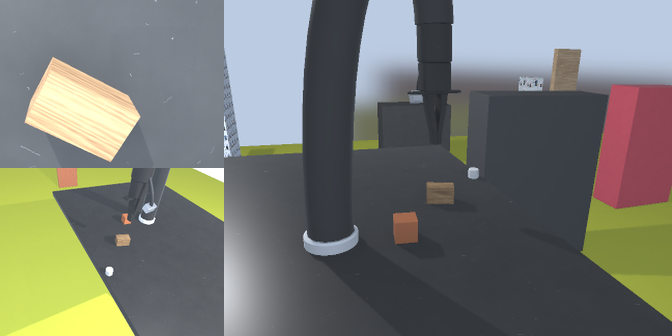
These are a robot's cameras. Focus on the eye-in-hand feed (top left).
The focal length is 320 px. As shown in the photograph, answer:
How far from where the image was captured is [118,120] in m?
0.191

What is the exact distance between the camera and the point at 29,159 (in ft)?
0.763

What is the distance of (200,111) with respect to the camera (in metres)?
0.240

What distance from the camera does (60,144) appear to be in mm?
232

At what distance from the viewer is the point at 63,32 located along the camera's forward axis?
8.21 inches

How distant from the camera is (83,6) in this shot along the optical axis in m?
0.206

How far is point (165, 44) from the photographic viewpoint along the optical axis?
0.726ft
